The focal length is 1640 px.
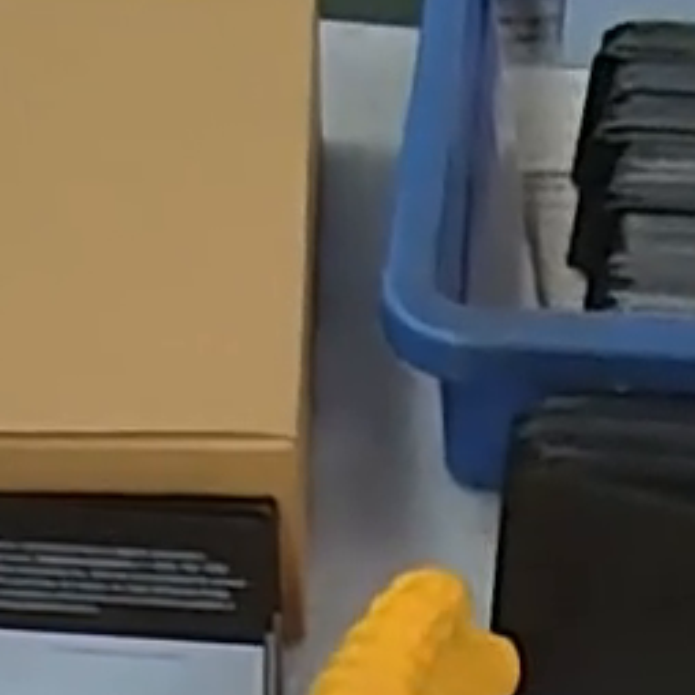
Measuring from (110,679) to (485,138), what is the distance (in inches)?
7.49

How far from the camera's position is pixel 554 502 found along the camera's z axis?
32.5cm

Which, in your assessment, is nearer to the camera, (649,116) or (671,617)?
(671,617)

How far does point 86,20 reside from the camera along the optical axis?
1.343 ft

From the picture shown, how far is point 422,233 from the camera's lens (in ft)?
1.175

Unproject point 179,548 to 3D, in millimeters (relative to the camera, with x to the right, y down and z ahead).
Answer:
(-33, 39, 314)

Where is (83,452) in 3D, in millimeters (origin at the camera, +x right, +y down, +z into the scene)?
(-50, 20, 307)

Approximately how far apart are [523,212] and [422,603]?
155 millimetres

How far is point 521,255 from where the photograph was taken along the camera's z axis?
1.372ft

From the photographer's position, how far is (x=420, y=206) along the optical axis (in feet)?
1.196

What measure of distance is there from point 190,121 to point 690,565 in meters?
0.155

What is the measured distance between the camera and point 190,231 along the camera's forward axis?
0.360 metres

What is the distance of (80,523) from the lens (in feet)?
1.027

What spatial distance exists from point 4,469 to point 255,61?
0.136m

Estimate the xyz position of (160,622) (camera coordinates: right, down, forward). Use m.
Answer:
(-0.037, 0.054, 0.319)

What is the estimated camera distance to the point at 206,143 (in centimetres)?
38.1

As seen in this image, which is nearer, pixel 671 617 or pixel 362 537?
pixel 671 617

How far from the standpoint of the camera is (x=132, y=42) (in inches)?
15.84

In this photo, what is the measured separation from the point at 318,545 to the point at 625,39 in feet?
0.485

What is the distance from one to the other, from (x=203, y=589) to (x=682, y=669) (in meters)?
0.096
